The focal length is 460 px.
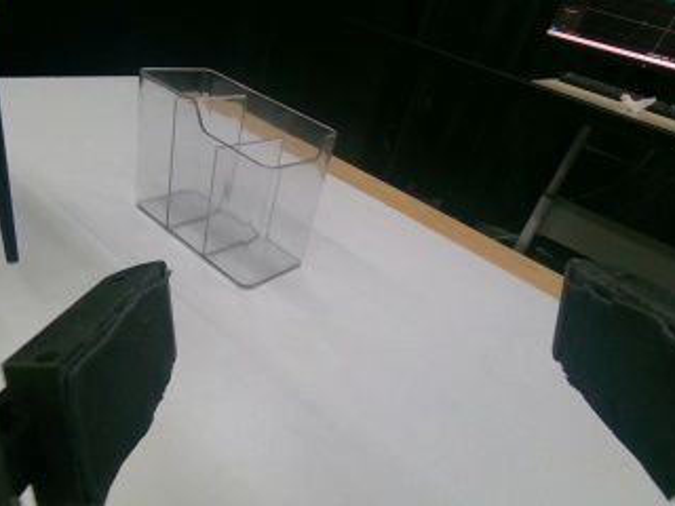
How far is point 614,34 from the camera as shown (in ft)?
4.474

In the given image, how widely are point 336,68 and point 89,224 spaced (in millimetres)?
1451

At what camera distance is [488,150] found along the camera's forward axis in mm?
1654

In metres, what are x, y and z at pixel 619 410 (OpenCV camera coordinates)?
(0.047, 0.026, 0.078)

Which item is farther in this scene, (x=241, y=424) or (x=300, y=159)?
(x=300, y=159)

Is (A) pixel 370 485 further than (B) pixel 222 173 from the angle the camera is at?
No

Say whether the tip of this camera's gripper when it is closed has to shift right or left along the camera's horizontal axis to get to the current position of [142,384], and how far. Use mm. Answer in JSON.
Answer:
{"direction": "left", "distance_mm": 38}

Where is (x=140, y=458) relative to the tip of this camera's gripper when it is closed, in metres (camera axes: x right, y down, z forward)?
(-0.087, 0.078, 0.073)

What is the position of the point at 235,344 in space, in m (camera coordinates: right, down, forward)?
(-0.057, 0.051, 0.253)

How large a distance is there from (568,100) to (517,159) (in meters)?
0.609

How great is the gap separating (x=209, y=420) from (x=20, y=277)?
142mm

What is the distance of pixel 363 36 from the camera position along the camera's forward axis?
131.4 centimetres

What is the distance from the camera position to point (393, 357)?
0.917 ft

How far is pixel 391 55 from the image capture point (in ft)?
4.959

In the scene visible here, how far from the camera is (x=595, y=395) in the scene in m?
0.083

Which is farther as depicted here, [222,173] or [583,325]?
[222,173]

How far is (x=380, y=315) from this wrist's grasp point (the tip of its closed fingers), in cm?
20.4

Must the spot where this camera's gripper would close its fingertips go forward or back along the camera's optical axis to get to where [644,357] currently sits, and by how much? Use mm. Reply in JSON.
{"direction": "back", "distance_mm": 41}

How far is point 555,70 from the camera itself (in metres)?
1.682

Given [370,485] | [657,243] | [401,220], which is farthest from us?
[657,243]

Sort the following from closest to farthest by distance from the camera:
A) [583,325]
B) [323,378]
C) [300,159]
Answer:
[583,325]
[323,378]
[300,159]

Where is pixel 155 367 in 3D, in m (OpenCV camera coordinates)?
(-0.033, 0.021, 0.081)

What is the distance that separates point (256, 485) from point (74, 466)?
147mm

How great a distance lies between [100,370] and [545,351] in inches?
12.73

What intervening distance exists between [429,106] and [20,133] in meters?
1.389

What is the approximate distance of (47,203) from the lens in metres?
0.315

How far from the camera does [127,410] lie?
0.071 metres
